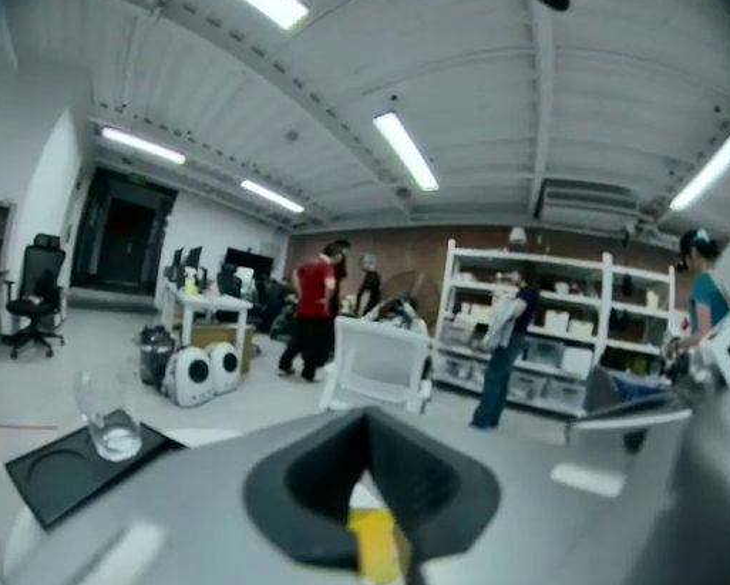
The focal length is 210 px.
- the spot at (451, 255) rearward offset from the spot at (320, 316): 1.7 feet
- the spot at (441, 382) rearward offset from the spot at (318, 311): 2.0 feet
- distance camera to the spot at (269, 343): 10.5 feet
